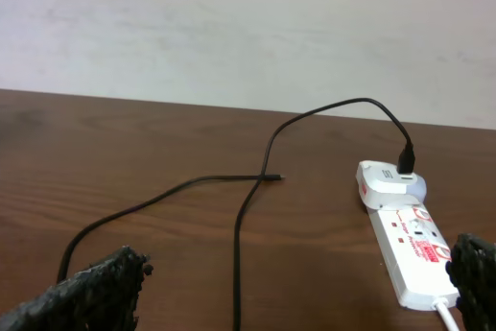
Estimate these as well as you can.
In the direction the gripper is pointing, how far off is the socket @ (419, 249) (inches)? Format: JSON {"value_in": 6.1}
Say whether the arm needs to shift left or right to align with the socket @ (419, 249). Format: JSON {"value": "right"}
